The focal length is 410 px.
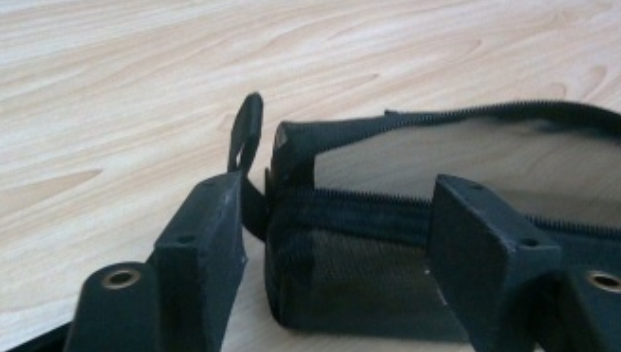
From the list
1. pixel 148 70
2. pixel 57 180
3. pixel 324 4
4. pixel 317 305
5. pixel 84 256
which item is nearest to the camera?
pixel 317 305

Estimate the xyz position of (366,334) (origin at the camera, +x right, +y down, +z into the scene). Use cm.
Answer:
(2.2, 6.2, 15.9)

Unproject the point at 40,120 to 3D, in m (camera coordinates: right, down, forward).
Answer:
(-0.146, -0.030, 0.218)

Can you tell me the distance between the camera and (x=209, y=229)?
0.08 meters

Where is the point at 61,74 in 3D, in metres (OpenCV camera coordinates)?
(-0.148, -0.060, 0.242)

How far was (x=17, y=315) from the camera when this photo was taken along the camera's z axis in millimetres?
153

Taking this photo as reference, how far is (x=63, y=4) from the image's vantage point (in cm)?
28.8

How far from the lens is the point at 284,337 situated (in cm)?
16.0

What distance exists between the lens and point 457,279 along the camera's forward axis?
0.302ft

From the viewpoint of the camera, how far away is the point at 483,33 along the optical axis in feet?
1.06

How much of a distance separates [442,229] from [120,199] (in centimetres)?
15.2

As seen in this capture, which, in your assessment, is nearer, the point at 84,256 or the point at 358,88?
the point at 84,256

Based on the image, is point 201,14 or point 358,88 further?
point 201,14

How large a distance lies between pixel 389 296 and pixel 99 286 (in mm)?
95

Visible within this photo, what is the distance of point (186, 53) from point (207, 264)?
0.22 m

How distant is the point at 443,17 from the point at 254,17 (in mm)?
148

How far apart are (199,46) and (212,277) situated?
0.747 feet

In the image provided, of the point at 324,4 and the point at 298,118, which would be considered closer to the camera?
the point at 298,118

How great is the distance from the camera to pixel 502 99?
0.890 feet

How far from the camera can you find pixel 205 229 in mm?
78

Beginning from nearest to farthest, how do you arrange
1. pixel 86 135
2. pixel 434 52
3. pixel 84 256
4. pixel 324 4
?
pixel 84 256 → pixel 86 135 → pixel 434 52 → pixel 324 4

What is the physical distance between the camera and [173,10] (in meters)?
0.30

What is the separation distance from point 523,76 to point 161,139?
243 millimetres
